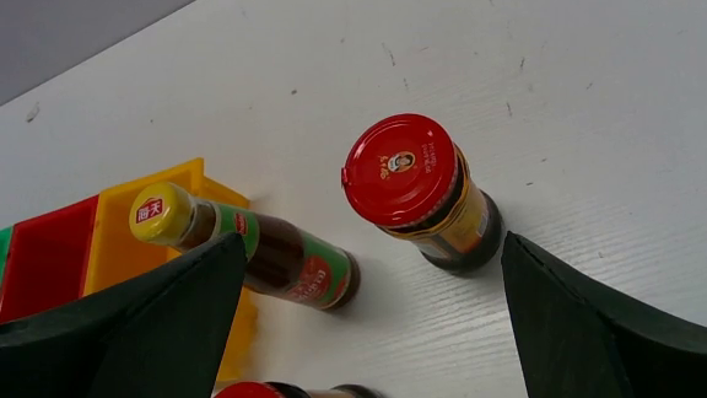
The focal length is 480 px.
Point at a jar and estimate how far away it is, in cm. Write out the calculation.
Position in the image: (408, 183)
Edge pixels: (399, 237), (458, 148)
Apparent size = √((458 − 399)² + (237 − 148)²) = 107 px
Real size ≈ 5.9 cm
Depth = focal length × real size / apparent size = 480 × 5.9 / 107 = 26.5 cm
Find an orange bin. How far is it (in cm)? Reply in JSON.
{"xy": [120, 257], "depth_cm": 43.7}
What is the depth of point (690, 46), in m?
0.36
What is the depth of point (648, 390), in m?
0.07
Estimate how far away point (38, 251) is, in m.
0.48
